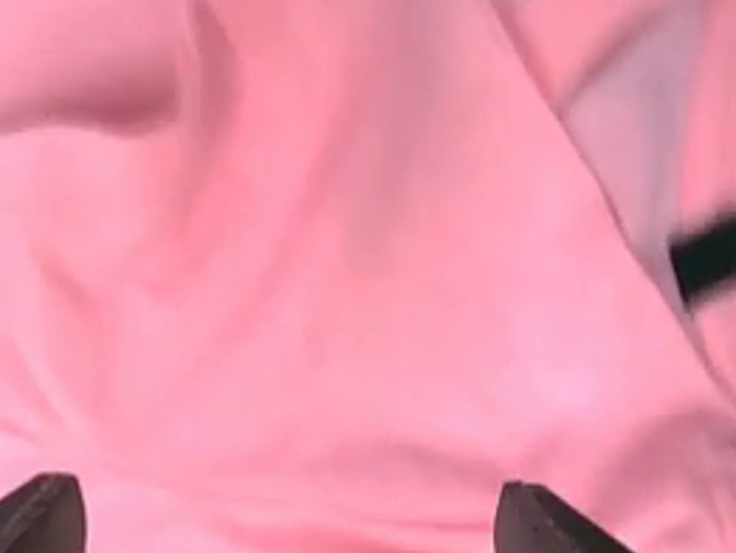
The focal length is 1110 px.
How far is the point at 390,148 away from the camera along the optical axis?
27.6 centimetres

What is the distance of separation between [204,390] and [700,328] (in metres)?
0.13

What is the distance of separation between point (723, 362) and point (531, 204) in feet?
0.20

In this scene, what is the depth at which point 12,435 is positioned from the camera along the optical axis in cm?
32.3

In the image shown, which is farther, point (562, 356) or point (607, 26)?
point (562, 356)

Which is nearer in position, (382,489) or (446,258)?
(446,258)

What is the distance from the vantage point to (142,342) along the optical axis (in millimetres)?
306

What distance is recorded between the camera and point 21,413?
0.32 meters

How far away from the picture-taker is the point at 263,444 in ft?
1.00

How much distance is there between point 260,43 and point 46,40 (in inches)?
2.30

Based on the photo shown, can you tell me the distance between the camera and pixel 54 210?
0.984 feet

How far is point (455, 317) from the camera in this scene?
11.20 inches

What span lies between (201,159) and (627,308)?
11.4 centimetres

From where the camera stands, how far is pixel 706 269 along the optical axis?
268mm

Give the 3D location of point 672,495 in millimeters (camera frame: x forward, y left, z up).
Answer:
(285, -78, -56)

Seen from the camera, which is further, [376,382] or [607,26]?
[376,382]

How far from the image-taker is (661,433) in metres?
0.28

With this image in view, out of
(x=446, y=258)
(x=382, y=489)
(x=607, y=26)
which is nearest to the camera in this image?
(x=607, y=26)

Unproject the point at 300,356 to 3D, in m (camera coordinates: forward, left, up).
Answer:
(0.296, 0.018, -0.022)

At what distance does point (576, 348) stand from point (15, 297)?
0.511 feet

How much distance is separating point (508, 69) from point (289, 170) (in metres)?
0.06

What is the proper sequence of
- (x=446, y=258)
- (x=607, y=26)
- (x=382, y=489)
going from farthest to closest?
(x=382, y=489)
(x=446, y=258)
(x=607, y=26)

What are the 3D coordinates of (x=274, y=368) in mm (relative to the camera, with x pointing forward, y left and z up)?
(299, 26, -25)
